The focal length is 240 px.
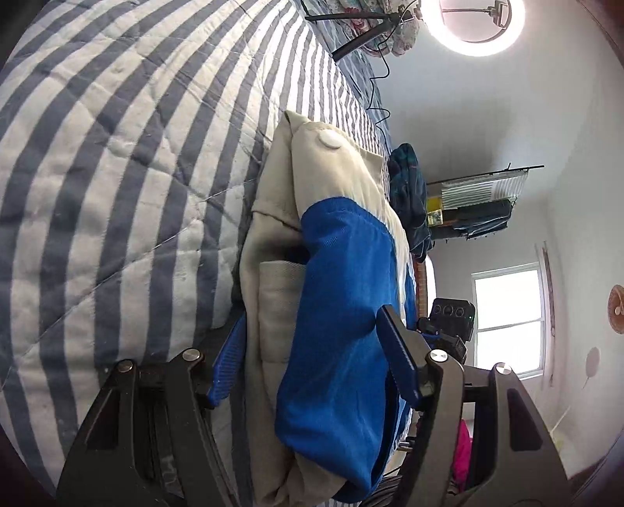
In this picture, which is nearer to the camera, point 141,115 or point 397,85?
point 141,115

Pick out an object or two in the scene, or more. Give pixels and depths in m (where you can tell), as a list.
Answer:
- white snap button (330, 139)
- wall rack (479, 203): 2.098 m
- black tripod (364, 39)
- thick folded garment (335, 312): 0.107 m
- window (507, 319)
- lit ring light (472, 23)

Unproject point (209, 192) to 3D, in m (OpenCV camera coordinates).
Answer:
(-0.054, -0.028, 0.114)

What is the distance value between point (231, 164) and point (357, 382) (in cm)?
14.0

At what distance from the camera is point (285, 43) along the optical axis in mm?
206

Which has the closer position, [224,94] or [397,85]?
[224,94]

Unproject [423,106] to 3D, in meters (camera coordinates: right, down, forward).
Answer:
(0.891, -1.122, 1.542)

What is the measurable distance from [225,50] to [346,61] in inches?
22.75

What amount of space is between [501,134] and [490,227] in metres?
1.040

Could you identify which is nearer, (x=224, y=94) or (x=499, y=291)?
(x=224, y=94)

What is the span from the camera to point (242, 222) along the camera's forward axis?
0.134 m

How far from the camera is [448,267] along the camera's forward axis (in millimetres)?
3153

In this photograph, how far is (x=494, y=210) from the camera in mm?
2006

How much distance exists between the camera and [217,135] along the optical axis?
12.0cm

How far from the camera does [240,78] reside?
0.459 feet

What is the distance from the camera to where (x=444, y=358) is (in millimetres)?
73

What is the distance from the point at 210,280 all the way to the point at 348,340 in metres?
0.073

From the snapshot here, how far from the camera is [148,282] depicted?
0.083 m
